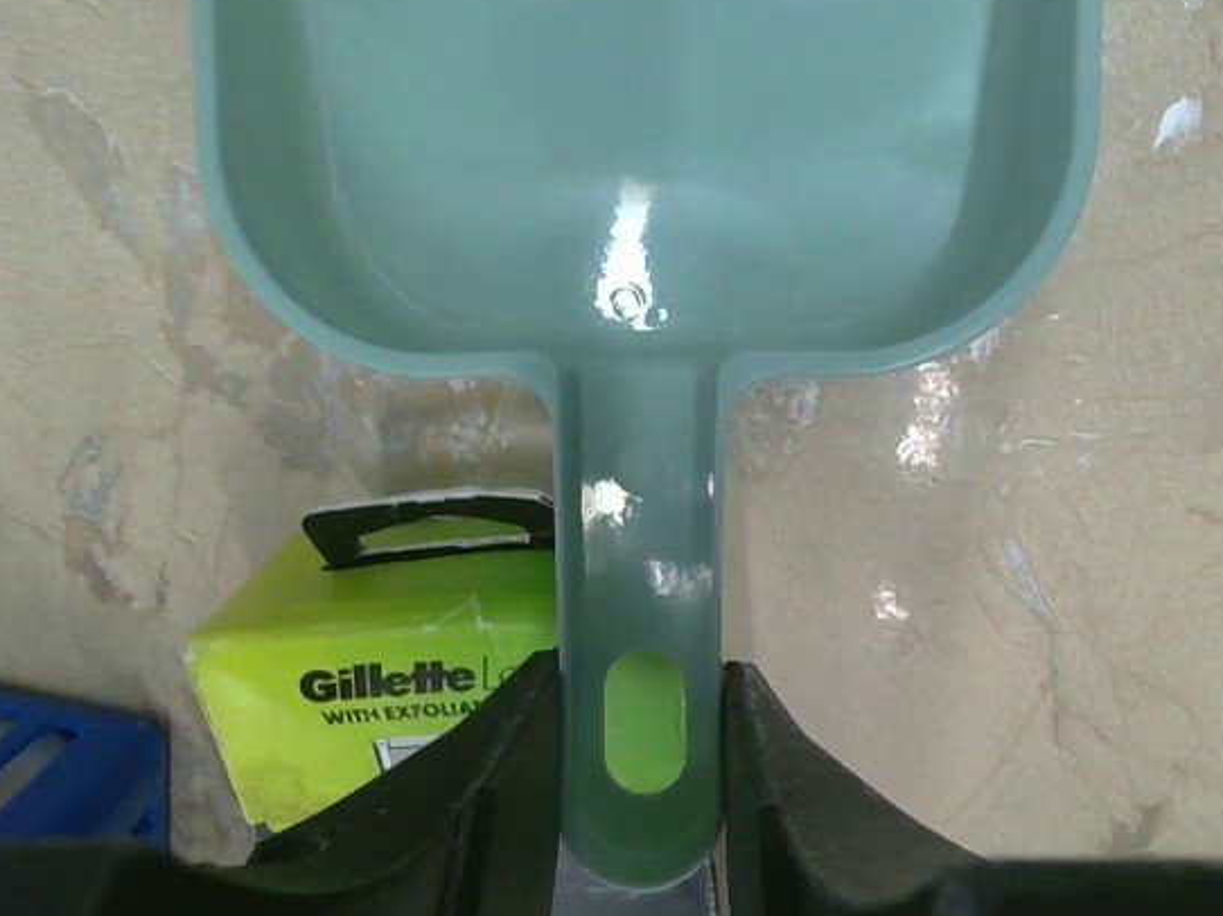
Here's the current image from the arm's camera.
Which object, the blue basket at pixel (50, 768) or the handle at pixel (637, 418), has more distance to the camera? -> blue basket
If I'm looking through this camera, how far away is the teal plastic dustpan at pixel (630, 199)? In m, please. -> 0.154
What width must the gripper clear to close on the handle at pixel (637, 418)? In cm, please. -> 2.5
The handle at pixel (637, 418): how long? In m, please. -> 0.084
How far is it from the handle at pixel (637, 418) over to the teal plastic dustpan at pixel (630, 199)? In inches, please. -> 1.7
